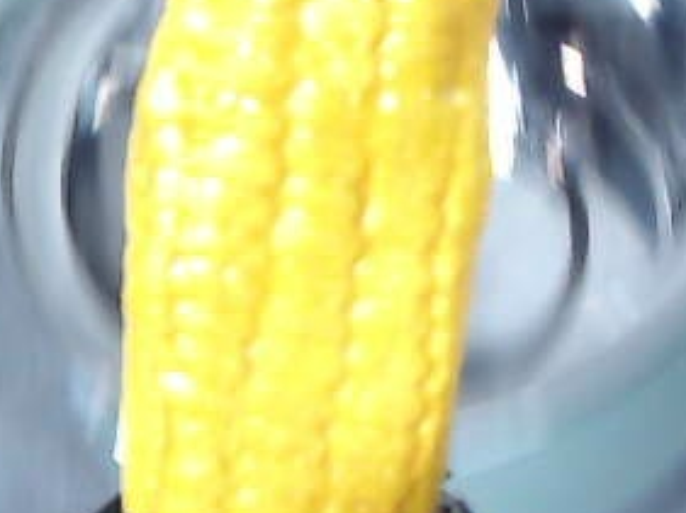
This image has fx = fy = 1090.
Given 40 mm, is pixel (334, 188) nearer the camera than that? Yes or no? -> no
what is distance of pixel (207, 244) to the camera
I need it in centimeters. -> approximately 10.5 cm
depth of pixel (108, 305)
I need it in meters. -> approximately 0.329 m
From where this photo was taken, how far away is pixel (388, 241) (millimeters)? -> approximately 106 mm
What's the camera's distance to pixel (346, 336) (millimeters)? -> approximately 106 mm
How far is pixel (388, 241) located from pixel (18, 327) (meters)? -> approximately 0.403 m
